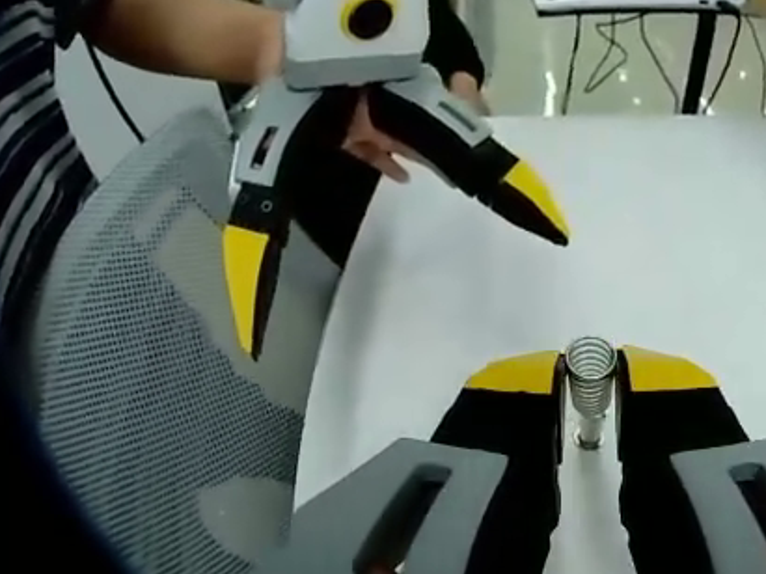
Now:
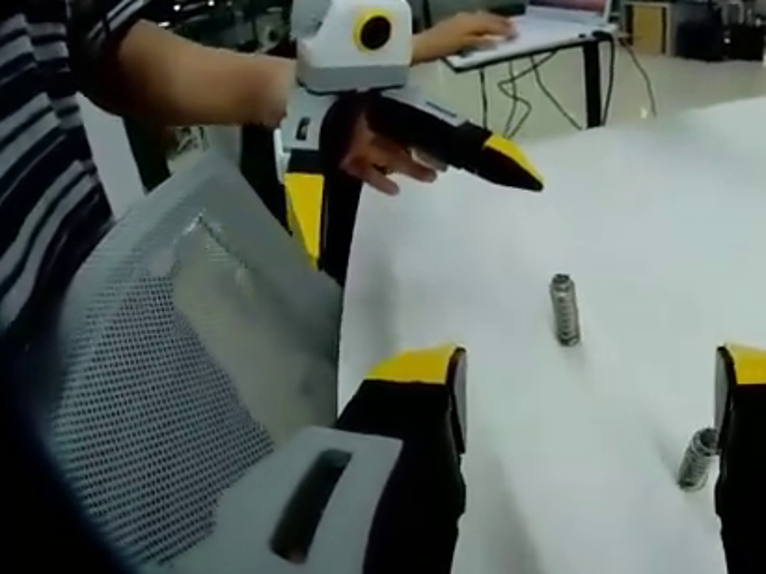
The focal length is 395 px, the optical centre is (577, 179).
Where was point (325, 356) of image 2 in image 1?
[302, 362]
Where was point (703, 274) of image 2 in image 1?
[762, 393]
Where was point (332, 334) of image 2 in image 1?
[316, 334]
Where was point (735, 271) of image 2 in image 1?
out of view
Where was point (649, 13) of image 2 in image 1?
out of view
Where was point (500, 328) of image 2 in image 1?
hidden
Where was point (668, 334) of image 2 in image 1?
hidden
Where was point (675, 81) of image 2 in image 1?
out of view
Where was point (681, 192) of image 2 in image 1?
out of view
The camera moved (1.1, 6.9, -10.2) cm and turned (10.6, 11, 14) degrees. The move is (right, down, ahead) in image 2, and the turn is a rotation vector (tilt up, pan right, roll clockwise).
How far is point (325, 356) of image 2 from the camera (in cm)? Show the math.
Match in image 1: (302, 362)
Lens distortion: too large to triangulate
Depth ≈ 24.0 cm
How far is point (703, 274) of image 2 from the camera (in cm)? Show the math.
Match in image 1: (762, 393)
Lens distortion: too large to triangulate
Depth ≈ 30.5 cm
